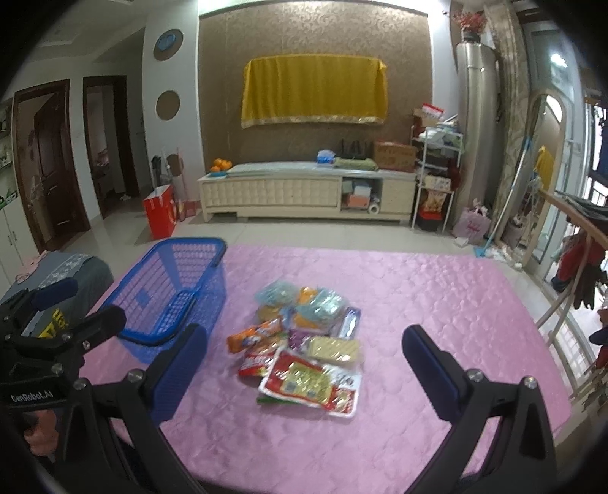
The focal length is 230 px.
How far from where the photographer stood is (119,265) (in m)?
1.361

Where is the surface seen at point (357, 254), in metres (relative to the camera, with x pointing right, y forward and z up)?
(0.147, 0.651, 0.012)

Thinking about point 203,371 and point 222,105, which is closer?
point 203,371

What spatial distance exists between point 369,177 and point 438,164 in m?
0.563

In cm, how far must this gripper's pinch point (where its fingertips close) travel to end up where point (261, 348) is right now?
25.3

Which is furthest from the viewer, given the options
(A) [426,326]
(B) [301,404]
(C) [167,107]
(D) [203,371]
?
(C) [167,107]

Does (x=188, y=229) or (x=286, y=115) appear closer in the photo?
(x=286, y=115)

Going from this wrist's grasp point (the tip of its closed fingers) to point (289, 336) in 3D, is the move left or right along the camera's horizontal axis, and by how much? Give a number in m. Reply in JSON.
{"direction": "left", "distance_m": 0.027}

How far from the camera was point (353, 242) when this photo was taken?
155.7 centimetres

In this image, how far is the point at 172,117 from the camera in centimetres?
160.7

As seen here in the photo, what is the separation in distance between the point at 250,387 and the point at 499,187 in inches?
84.26

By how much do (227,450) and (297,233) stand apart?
1.488 metres

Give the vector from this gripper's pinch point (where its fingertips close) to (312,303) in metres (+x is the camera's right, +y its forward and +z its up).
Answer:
(0.013, 0.303, -0.049)

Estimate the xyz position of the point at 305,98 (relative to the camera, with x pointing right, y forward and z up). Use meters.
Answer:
(0.004, 1.508, 1.246)

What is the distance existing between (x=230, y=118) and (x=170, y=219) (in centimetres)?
100.7

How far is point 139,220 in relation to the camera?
6.562 feet

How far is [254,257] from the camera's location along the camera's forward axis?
2.110 ft

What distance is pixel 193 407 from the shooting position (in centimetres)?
28.5

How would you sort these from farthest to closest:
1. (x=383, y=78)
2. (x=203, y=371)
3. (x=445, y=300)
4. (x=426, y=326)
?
(x=383, y=78) > (x=445, y=300) > (x=426, y=326) > (x=203, y=371)

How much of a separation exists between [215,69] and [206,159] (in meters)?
0.879

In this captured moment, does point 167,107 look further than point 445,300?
Yes

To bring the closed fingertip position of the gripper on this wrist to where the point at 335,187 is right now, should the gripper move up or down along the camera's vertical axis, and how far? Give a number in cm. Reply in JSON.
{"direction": "up", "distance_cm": 55.7}

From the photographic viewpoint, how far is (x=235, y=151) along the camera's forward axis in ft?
6.111

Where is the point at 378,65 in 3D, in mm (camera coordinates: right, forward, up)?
(574, 1281, 1509)

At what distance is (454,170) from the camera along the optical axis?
55.06 inches

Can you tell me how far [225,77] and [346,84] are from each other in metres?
1.024

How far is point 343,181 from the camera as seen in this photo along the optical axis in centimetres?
166.2
